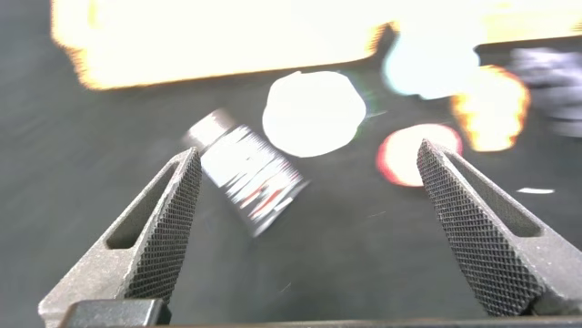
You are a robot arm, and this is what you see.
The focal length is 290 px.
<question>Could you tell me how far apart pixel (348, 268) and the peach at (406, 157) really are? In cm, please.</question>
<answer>13.6</answer>
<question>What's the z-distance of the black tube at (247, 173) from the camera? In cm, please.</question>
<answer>33.3</answer>
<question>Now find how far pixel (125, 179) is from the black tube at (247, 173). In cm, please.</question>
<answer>12.9</answer>
